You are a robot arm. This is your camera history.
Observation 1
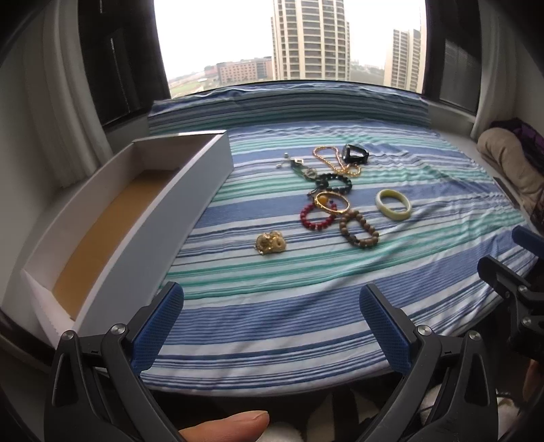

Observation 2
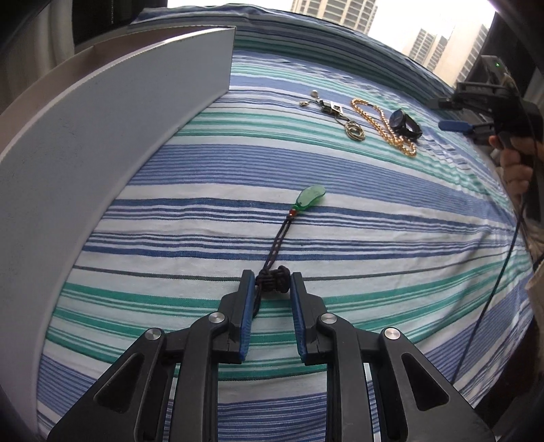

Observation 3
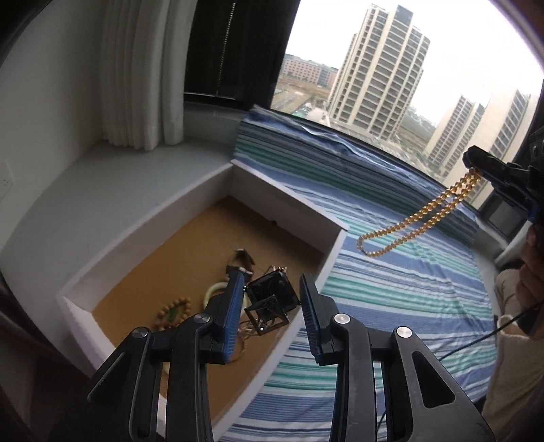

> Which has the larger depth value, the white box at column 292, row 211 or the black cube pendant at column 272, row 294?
It would be the white box.
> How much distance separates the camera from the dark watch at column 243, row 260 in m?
Its depth is about 0.416m.
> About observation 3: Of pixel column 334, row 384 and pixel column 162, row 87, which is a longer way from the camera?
Pixel column 162, row 87.
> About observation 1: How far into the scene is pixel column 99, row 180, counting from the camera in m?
0.392m.
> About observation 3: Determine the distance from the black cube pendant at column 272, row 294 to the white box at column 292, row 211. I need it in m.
The distance is about 0.355m.
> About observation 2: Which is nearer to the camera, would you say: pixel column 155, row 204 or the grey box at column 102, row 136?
The grey box at column 102, row 136 is the nearer one.
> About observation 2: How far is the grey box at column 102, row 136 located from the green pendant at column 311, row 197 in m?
Approximately 0.165m.
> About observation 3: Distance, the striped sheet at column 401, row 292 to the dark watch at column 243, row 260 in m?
Around 0.424m.
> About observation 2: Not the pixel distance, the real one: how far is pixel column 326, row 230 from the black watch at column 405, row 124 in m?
I get 0.270m.
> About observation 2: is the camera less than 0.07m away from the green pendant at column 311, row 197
Nope
